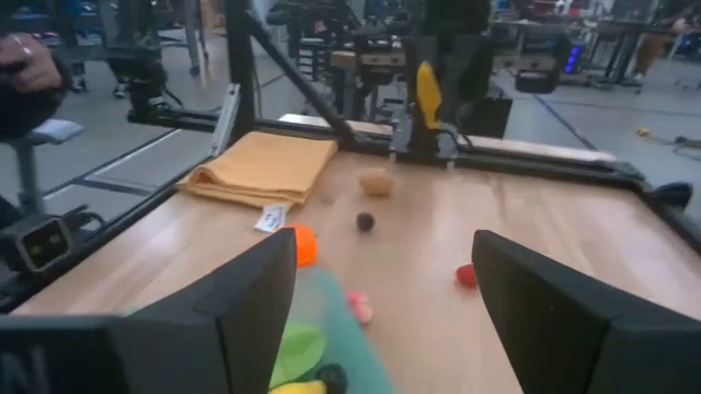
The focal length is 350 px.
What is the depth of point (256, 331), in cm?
7.8
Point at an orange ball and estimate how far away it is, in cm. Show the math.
Pixel: (308, 247)
Edges: (297, 224), (310, 264)
Size in the image = sqrt((310 - 297)**2 + (264 - 224)**2) = 42 px
Real size ~ 4.8 cm
Depth = focal length * real size / size in the image = 350 * 4.8 / 42 = 40.0 cm
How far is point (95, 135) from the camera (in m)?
2.839
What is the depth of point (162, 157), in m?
2.545
